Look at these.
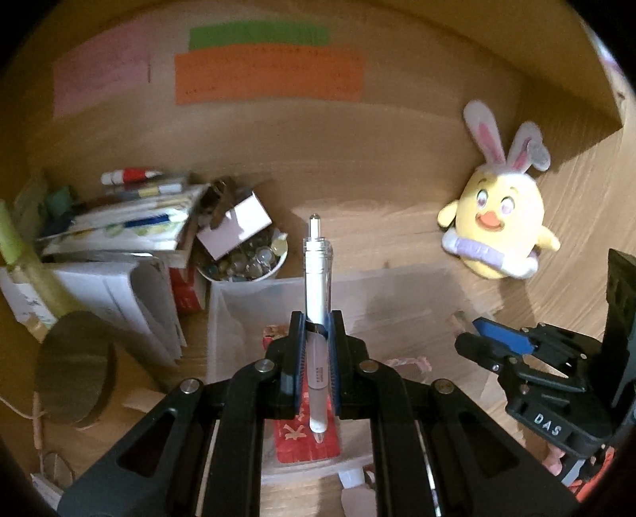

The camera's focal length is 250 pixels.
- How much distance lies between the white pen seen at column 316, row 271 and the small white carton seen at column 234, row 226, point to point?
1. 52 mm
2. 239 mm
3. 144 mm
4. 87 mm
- 3
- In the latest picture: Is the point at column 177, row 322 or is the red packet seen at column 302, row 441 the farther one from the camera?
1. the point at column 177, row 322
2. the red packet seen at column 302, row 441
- 1
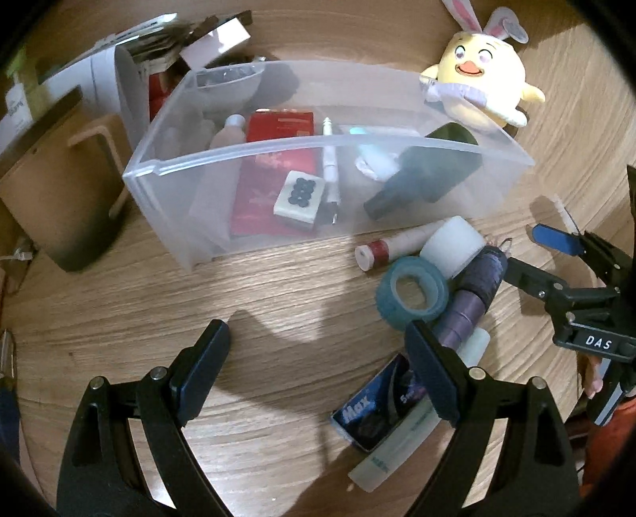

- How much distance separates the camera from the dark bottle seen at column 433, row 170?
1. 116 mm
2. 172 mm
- 1
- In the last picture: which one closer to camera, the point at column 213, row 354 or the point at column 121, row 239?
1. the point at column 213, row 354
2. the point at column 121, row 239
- 1
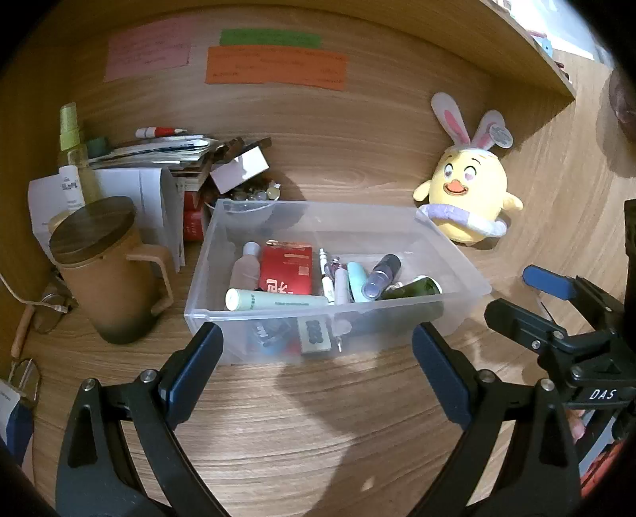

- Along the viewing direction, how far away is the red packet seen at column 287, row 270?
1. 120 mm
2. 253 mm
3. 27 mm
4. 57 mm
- 2
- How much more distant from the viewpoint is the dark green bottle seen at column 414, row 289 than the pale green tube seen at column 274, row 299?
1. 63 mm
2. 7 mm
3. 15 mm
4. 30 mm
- 4
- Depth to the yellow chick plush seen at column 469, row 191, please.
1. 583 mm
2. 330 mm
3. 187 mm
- 2
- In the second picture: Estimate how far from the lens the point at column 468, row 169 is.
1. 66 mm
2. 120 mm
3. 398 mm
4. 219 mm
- 2
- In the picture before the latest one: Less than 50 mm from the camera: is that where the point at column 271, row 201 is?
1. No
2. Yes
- 1
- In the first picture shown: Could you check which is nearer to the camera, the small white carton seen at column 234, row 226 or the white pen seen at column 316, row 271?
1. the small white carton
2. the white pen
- 2
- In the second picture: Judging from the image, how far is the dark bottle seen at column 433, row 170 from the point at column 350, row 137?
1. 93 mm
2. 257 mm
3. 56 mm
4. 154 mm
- 3
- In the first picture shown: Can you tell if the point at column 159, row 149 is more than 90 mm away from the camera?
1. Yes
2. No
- 1
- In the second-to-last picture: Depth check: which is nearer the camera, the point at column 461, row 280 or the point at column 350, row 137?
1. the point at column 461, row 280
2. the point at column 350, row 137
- 2
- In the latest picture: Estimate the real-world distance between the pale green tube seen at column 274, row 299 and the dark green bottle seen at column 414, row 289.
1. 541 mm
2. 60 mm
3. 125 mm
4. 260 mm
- 3
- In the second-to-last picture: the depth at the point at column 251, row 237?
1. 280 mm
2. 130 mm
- 2
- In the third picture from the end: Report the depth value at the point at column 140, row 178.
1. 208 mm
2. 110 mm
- 1
